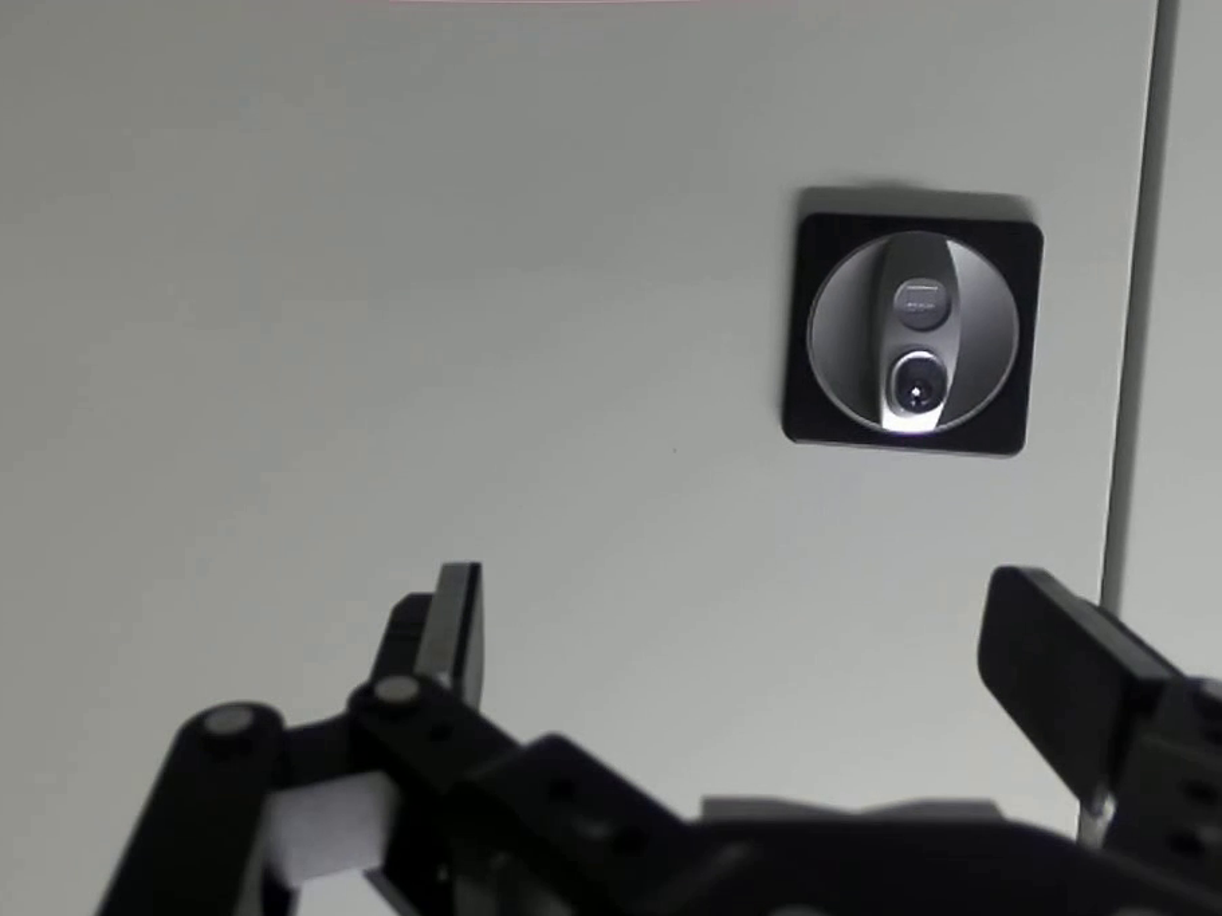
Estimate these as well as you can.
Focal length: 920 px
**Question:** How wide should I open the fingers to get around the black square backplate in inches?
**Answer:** 3.4 inches.

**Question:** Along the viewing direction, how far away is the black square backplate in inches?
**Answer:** 13.4 inches.

